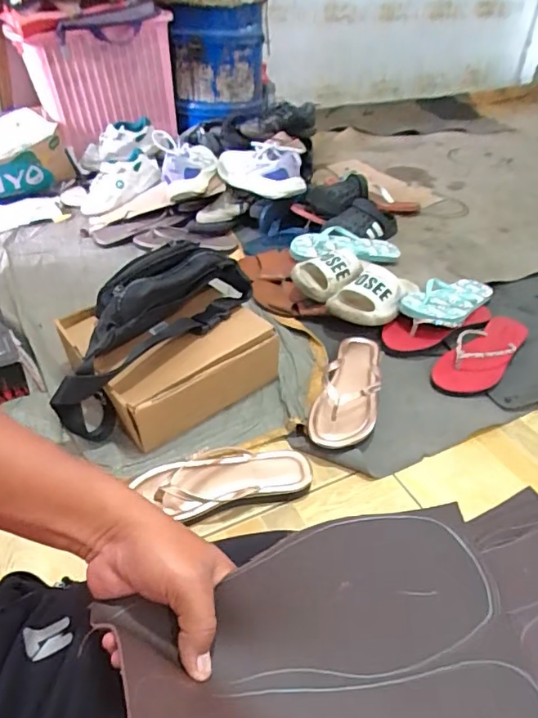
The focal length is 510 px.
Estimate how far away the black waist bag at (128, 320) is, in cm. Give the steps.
Edge pixels: (58, 418), (224, 253)
Actual size parallel to the image plane ≈ 36.0 cm
Size in the image = √((224 - 58)² + (418 - 253)²) = 234 px
Depth = focal length · actual size / size in the image = 510 · 36.0 / 234 = 78.5 cm
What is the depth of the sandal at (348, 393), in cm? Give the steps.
Edge pixels: (368, 339), (331, 449)
Actual size parallel to the image plane ≈ 18.4 cm
Size in the image = √((368 - 331)² + (449 - 339)²) = 116 px
Depth = focal length · actual size / size in the image = 510 · 18.4 / 116 = 80.9 cm
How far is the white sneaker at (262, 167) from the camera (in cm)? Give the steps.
Edge pixels: (217, 170), (300, 170)
Actual size parallel to the image plane ≈ 19.7 cm
Size in the image = 300 - 217 = 83 px
Depth = focal length · actual size / size in the image = 510 · 19.7 / 83 = 121.0 cm
